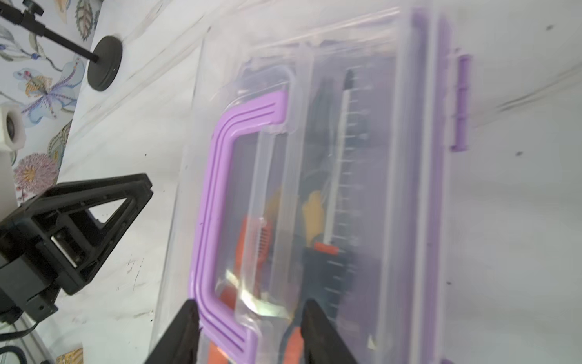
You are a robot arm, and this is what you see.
From where this photo was taken, how far away is point <118, 289>?
A. 0.788m B. 0.371m C. 0.541m
B.
Could you estimate how far point <57, 263> is from the camera?
A. 0.406m B. 0.165m C. 0.259m D. 0.105m
B.
Find the distance between point <559, 185> and the camera.
A. 0.286m B. 0.086m C. 0.192m D. 0.129m
C.
